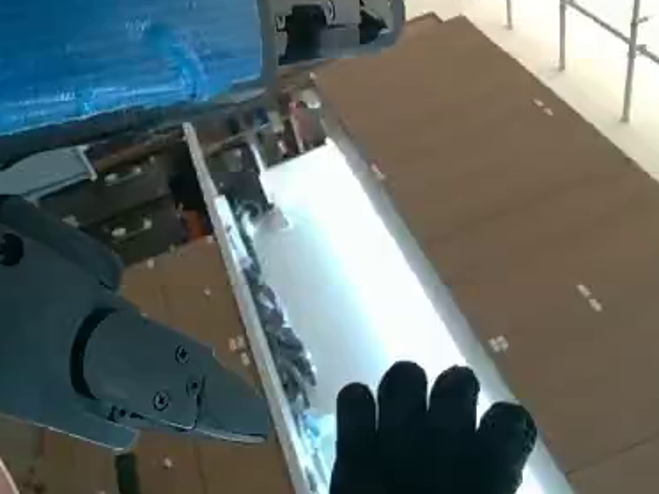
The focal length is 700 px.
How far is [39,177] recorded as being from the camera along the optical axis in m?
1.01

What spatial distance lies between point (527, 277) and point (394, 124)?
964 mm

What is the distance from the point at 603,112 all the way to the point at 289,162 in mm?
1454

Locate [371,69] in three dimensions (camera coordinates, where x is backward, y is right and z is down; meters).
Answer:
(-3.269, 0.191, -0.832)

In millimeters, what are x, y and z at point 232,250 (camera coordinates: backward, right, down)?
(-2819, -396, 14)

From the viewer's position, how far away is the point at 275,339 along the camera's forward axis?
271.8 centimetres

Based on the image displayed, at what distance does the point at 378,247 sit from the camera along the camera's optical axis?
117.63 inches

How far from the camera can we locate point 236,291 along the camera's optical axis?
2.65 m

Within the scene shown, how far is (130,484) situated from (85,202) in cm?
135.8

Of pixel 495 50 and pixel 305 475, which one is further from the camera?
pixel 495 50

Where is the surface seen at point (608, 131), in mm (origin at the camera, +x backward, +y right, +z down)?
(-3125, 1220, -507)

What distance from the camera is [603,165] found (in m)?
2.61

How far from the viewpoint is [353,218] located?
3111 millimetres

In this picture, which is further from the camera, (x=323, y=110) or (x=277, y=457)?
(x=323, y=110)

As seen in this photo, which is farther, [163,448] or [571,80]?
[571,80]

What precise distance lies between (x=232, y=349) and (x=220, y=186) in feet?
3.30

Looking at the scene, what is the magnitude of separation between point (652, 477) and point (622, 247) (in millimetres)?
783

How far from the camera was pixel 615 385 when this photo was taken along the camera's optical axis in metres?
2.04

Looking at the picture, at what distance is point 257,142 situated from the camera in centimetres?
335.4

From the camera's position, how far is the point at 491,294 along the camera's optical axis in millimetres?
2328

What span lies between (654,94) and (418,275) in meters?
1.49
